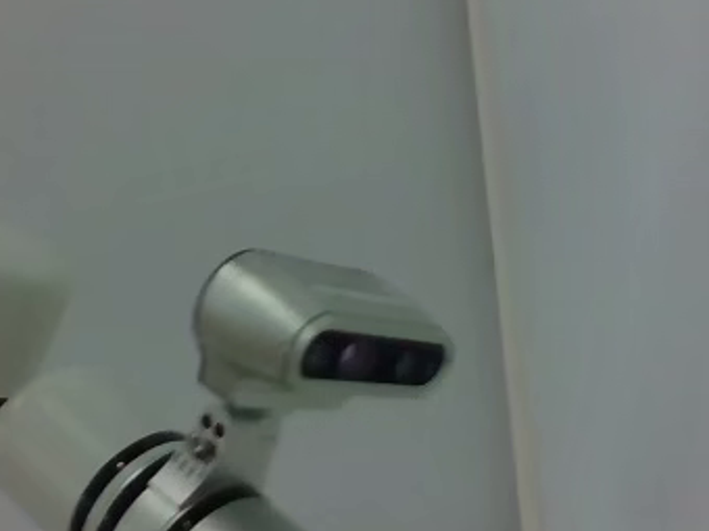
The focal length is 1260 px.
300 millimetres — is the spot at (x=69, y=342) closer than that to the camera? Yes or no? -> No
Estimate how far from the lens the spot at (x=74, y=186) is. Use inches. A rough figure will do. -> I'd say 30 inches.
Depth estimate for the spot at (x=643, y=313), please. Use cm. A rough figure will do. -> I'd say 77 centimetres.
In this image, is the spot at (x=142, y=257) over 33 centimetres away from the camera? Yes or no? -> Yes
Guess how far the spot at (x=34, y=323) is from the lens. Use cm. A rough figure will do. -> 47 centimetres, roughly.
